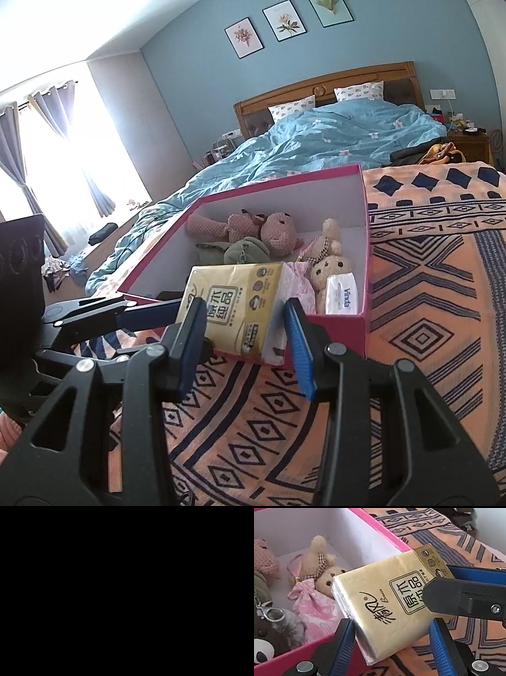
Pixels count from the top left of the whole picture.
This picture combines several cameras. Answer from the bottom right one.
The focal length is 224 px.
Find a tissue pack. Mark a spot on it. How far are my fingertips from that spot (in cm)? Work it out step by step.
Where the fingertips would meet: at (393, 626), depth ≈ 13.1 cm
Tissue pack: at (392, 602), depth ≈ 12.4 cm
Forward = object depth − fingertip depth = 12.4 − 13.1 = -0.7 cm
Right of the fingertips ≈ 0.0 cm
Down from the fingertips ≈ -1.5 cm
Distance = √(forward² + right² + down²) = √((-0.7)² + 0.0² + (-1.5)²) = 1.7 cm
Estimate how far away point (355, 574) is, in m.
0.126
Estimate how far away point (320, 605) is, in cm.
24.3
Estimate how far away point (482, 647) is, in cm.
27.7
